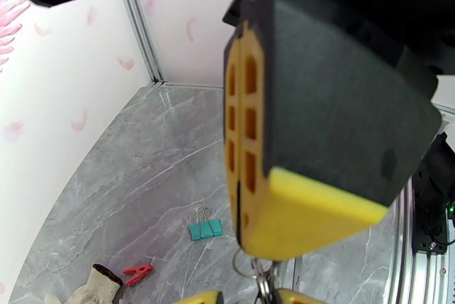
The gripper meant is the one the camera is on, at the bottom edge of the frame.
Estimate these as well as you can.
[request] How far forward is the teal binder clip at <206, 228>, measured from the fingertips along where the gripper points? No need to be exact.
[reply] Around 11 in.
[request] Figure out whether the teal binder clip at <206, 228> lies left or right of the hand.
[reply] Left.
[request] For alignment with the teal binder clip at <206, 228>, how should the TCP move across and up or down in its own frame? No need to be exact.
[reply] Left by 3 in / down by 8 in.
